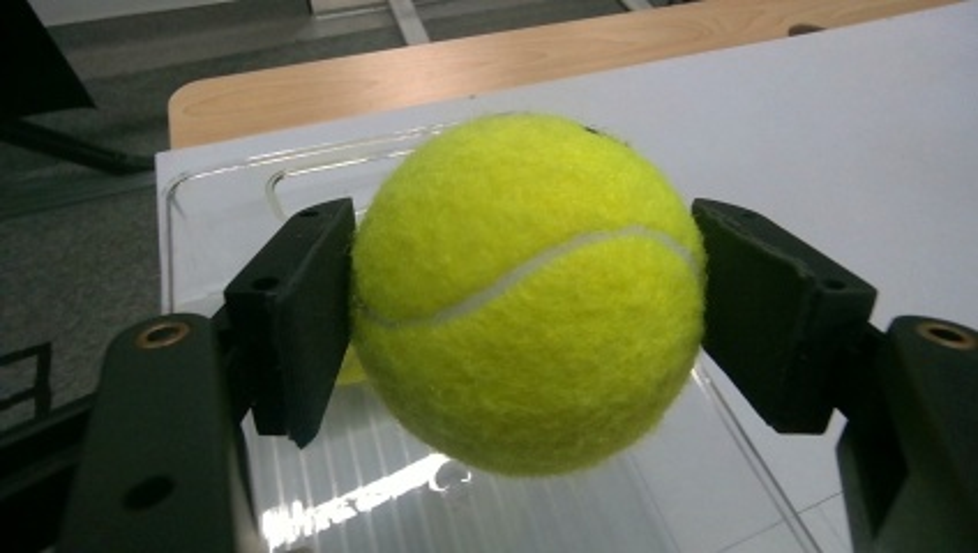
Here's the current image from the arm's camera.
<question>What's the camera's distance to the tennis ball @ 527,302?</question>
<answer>Roughly 61 mm from the viewpoint.</answer>
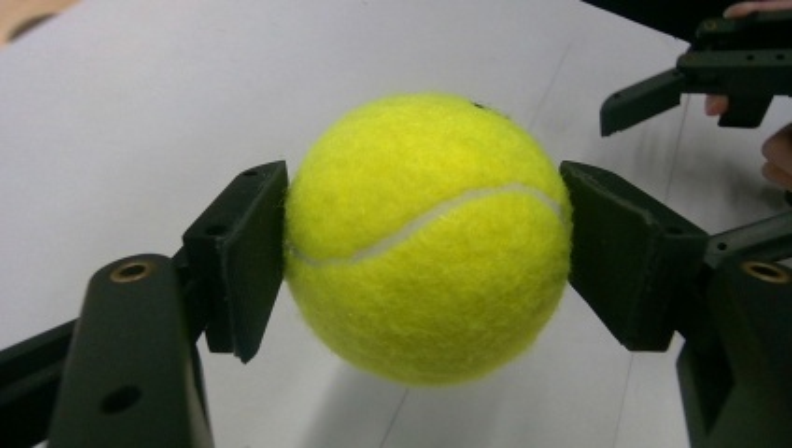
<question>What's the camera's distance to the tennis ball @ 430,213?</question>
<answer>Roughly 61 mm from the viewpoint.</answer>
